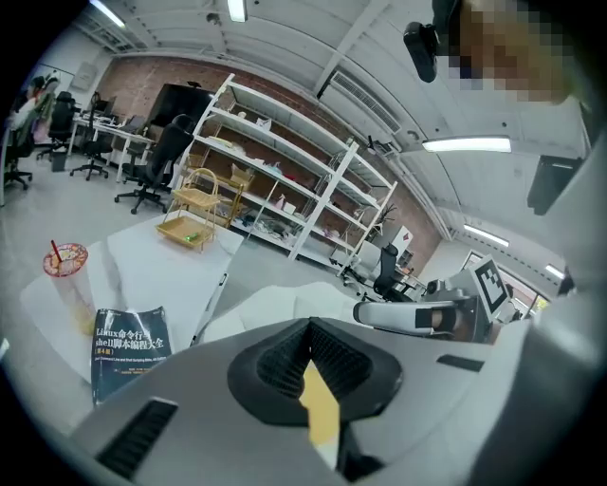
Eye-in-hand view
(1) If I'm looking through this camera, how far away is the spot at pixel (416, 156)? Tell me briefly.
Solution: The camera sees the spot at pixel (416, 156) at a depth of 2.12 m.
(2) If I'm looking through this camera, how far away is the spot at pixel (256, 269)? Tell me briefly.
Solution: The camera sees the spot at pixel (256, 269) at a depth of 1.51 m.
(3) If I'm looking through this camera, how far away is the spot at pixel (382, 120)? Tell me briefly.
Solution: The camera sees the spot at pixel (382, 120) at a depth of 1.58 m.
